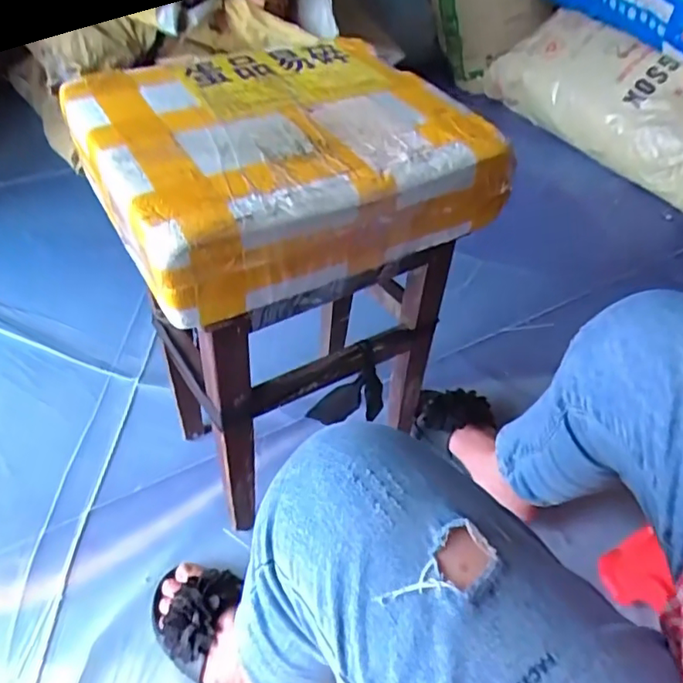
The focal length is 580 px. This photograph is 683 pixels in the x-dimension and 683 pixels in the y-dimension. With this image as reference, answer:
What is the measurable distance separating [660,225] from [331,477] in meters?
1.33

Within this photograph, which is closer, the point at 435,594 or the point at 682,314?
the point at 435,594

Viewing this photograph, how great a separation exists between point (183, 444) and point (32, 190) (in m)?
0.71

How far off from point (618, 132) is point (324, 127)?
3.934 feet

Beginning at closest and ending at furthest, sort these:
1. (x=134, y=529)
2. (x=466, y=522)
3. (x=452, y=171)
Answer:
1. (x=466, y=522)
2. (x=452, y=171)
3. (x=134, y=529)

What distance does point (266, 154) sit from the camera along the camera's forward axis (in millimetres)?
510

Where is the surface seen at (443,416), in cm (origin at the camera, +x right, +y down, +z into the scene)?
(15.2, 11.2, 86.9)

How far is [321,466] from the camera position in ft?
1.15

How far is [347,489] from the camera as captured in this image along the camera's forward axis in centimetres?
33.6

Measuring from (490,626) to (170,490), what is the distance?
2.073ft

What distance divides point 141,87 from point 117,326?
54.0cm

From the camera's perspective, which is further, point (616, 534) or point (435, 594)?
point (616, 534)

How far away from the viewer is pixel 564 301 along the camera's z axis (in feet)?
3.89

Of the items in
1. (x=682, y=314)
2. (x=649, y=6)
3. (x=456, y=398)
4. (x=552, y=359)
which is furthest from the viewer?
(x=649, y=6)

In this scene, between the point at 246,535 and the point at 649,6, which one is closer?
the point at 246,535

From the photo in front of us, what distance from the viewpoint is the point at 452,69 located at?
1719mm

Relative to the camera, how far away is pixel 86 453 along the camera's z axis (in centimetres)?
86.9

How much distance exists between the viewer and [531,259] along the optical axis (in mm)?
1267

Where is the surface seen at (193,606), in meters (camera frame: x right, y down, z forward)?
(-0.167, 0.300, 0.660)

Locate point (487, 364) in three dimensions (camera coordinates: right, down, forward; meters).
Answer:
(0.262, 0.041, 1.051)

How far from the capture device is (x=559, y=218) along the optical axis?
136.5cm

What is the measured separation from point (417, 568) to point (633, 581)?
0.57 m

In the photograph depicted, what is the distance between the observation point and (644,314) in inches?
18.90
